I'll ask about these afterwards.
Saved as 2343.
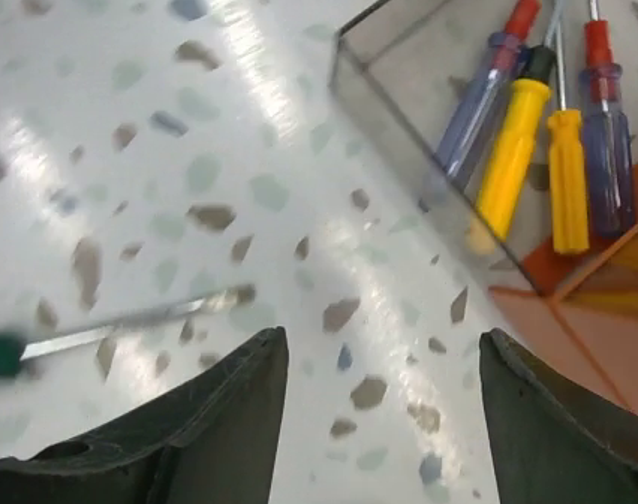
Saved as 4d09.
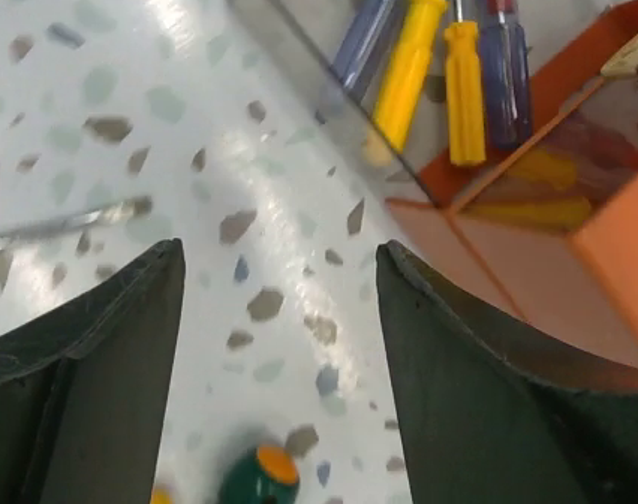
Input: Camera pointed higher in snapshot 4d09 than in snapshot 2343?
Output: no
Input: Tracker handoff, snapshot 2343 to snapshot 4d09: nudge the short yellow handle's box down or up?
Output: up
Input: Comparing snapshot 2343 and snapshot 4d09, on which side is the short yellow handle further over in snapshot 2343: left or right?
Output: right
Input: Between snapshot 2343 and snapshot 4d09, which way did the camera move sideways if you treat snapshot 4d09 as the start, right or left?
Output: left
